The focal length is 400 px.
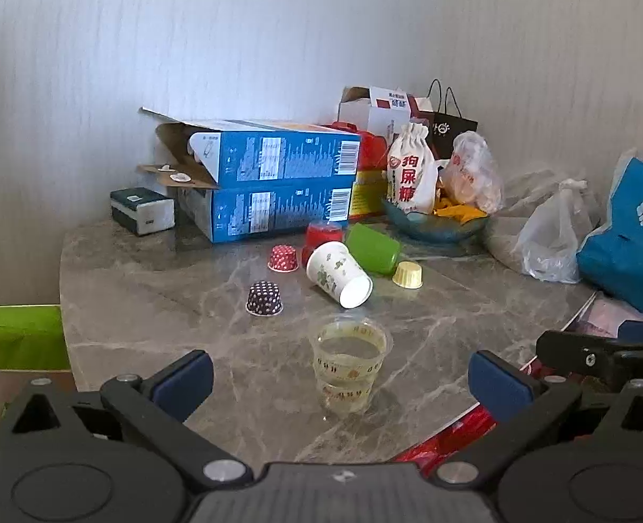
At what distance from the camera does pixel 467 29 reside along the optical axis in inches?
40.63

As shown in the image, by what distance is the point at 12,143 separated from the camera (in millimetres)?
579

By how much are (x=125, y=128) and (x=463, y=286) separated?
72.4 cm

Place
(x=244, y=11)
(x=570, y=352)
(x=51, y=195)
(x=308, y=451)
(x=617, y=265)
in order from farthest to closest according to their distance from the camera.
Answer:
(x=244, y=11) → (x=51, y=195) → (x=617, y=265) → (x=308, y=451) → (x=570, y=352)

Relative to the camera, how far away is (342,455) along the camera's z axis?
30.0 centimetres

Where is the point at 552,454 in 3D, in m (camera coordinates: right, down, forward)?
(0.042, 0.035, 0.057)

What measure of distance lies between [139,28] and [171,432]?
845mm

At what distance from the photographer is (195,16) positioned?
2.306ft

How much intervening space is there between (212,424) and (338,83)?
928 millimetres

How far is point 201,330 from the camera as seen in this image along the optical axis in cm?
44.4

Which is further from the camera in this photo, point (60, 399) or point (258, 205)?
point (258, 205)

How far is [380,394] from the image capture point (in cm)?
37.4

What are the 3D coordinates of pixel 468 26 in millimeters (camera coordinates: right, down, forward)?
(455, -743, 1026)

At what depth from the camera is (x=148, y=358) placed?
1.256 feet

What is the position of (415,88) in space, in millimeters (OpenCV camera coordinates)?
(297, -556, 1158)

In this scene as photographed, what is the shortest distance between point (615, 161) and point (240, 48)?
0.958 meters

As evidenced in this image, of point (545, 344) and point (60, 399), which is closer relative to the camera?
point (60, 399)

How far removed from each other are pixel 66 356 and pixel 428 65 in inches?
49.39

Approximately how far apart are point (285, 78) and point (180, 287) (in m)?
0.618

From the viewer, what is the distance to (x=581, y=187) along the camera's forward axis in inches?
28.01

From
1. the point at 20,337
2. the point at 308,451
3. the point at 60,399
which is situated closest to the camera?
the point at 60,399

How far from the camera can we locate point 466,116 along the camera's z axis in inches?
44.34
